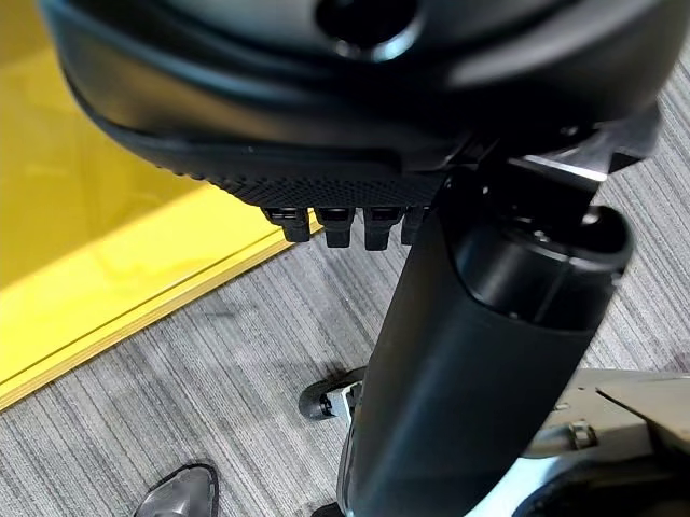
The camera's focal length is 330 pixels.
Between the point at 299,236 and the point at 417,376, the one that lies farther from the camera is the point at 299,236.
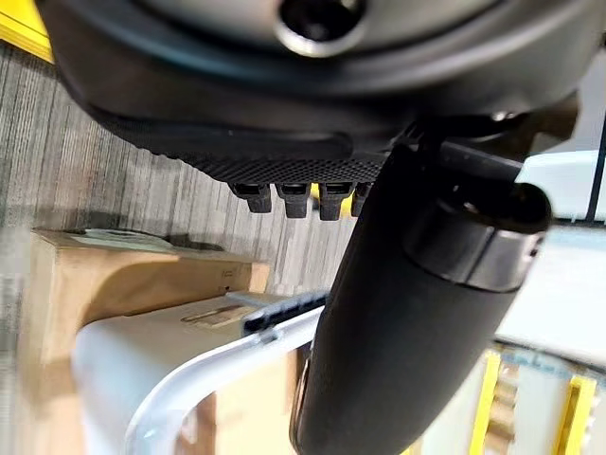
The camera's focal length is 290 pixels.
Between the point at 386,87 and the point at 172,245, the one that lies farther from the camera is the point at 172,245.
